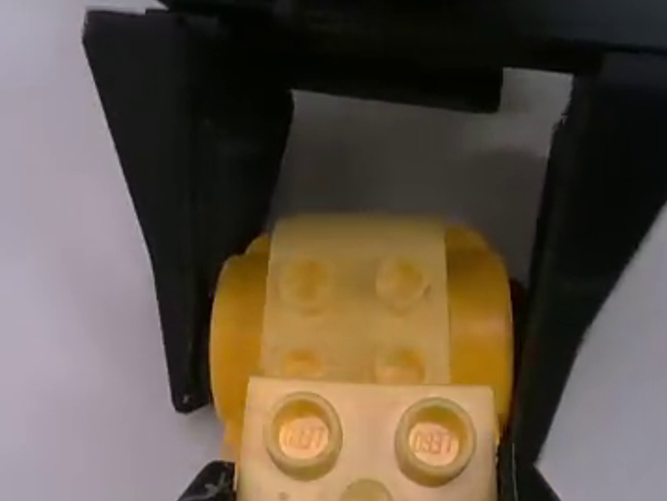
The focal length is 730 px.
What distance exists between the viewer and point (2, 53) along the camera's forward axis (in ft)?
0.703

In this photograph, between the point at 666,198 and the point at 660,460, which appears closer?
the point at 666,198

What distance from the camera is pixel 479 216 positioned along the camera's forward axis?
0.176m

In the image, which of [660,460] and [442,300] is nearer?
[442,300]

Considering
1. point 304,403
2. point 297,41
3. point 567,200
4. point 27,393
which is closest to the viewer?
point 304,403

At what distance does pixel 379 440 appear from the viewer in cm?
9.0

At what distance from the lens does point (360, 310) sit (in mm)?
118

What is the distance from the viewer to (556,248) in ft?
0.380

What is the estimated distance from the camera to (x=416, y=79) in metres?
0.151

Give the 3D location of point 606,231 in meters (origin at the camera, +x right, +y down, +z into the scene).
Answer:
(0.042, -0.003, 0.113)

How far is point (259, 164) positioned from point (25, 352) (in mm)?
71

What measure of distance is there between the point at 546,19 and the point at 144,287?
11.2cm

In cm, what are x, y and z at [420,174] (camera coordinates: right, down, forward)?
(2.2, -1.9, 18.2)

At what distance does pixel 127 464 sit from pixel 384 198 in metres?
0.085

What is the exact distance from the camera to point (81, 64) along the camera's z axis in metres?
0.209

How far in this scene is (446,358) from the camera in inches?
4.55

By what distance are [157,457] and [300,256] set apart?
0.209 ft

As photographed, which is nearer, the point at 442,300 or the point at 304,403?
the point at 304,403

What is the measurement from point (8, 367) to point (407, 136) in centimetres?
11.2

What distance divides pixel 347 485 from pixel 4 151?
15.2cm

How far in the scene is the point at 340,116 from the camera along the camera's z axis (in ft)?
0.631

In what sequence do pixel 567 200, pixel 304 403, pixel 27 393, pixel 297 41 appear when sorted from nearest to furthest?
pixel 304 403 < pixel 567 200 < pixel 297 41 < pixel 27 393

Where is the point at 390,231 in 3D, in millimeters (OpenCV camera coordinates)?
(10, -3, 126)
